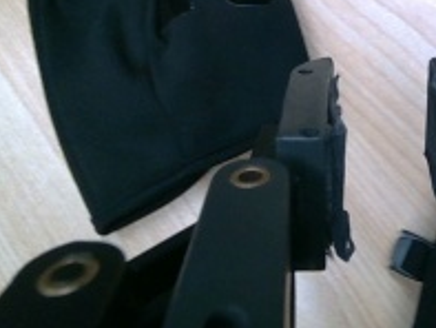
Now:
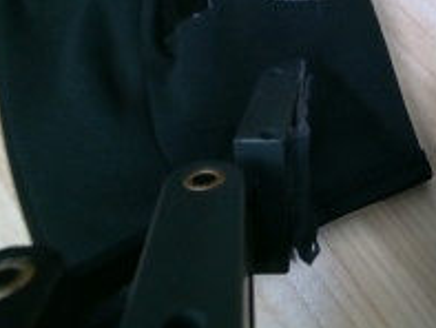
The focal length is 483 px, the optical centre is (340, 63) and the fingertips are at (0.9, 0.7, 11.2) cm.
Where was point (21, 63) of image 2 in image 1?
[56, 44]
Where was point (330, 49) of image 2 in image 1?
[270, 38]
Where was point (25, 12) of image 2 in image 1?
[61, 10]
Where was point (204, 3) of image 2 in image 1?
[188, 6]
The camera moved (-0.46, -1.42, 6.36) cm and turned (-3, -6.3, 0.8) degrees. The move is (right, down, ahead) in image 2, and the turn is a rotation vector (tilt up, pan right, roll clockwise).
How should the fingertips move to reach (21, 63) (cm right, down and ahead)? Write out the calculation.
Same point in image 1: (56, 44)
Lens distortion: small
With the camera's turn undone = (56, 44) rotated by (3, 6.3, -0.8) degrees = (122, 24)
Parallax in x = 122 - 21 = 101 px
Pixels from centre = 122 - 340 = -218 px
Depth = (focal length * move right - pixels from centre * move ahead) / parallax = (483 * (-0.46) - (-218) * 6.36) / 101 = (-222.18 - (-1386.48)) / 101 = 1164.3 / 101 = 11.5 cm
Right of the camera = (x - centre x) * depth / focal length = (21 - 340) * 11.5 / 483 = -7.6 cm
Down from the camera = (y - centre y) * depth / focal length = (63 - 63) * 11.5 / 483 = 0.0 cm
From the fingertips = (right, down, depth) - fingertips = (-7.6, 0.0, 11.5) - (0.9, 0.7, 11.2) = (-8.5, -0.7, 0.3) cm
Between the fingers? no
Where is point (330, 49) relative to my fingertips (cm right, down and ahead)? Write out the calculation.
Same point in image 1: (270, 38)
Lens distortion: small
With the camera's turn undone = (270, 38) rotated by (3, 6.3, -0.8) degrees = (323, 14)
Parallax in y = 14 - 49 = -35 px
Pixels from centre = 14 - 63 = -49 px
Depth = (focal length * move down - pixels from centre * move ahead) / parallax = (483 * (-1.42) - (-49) * 6.36) / (-35) = (-685.86 - (-311.64)) / (-35) = -374.22 / (-35) = 10.7 cm
Right of the camera = (x - centre x) * depth / focal length = (330 - 340) * 10.7 / 483 = -0.2 cm
Down from the camera = (y - centre y) * depth / focal length = (49 - 63) * 10.7 / 483 = -0.3 cm
From the fingertips = (right, down, depth) - fingertips = (-0.2, -0.3, 10.7) - (0.9, 0.7, 11.2) = (-1.1, -1.0, -0.5) cm
Between the fingers? maybe
